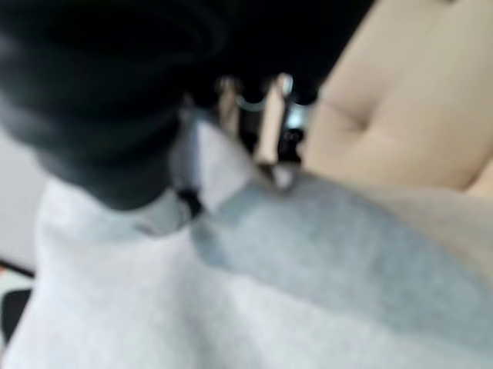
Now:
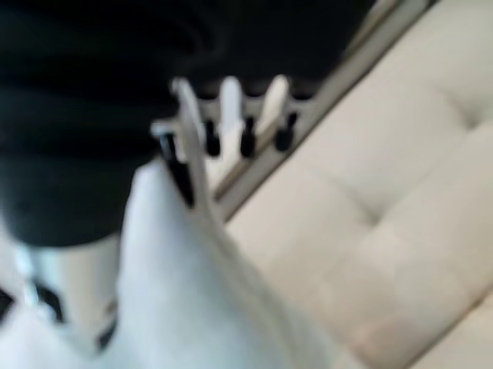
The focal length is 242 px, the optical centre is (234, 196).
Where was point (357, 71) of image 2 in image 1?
out of view
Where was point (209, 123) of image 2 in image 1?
moved
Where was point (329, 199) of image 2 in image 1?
[316, 117]
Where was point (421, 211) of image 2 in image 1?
[409, 102]
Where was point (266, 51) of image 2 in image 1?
on the gripper
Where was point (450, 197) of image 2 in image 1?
[436, 79]
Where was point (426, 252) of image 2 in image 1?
[418, 142]
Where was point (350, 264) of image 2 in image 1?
[346, 174]
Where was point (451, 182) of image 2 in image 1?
[436, 63]
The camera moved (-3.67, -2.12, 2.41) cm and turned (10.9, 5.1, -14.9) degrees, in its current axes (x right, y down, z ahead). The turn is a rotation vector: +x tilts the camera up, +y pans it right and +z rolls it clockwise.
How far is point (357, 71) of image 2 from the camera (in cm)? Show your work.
In image 1: out of view, so can't triangulate
Estimated depth: about 42.6 cm
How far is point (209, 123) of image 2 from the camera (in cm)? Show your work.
In image 1: it moved, so can't triangulate
Estimated depth: about 13.1 cm
